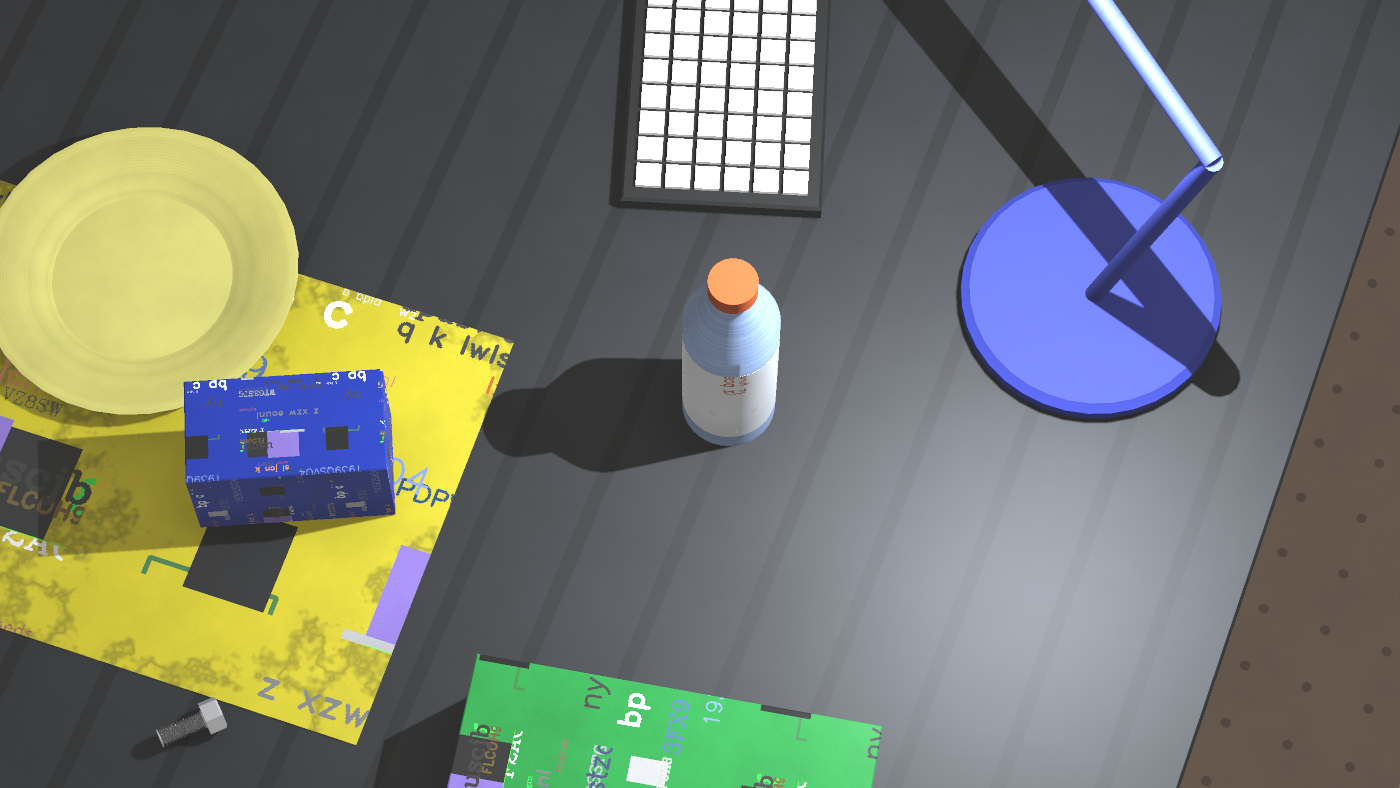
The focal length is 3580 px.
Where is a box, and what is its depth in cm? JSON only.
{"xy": [289, 448], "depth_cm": 216.3}
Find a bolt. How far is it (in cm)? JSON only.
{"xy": [193, 723], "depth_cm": 216.2}
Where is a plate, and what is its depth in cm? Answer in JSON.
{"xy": [142, 269], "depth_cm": 228.9}
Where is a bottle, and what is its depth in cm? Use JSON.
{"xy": [730, 355], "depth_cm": 212.7}
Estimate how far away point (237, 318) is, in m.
2.270
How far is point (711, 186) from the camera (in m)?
2.302
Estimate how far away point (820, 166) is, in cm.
231.1
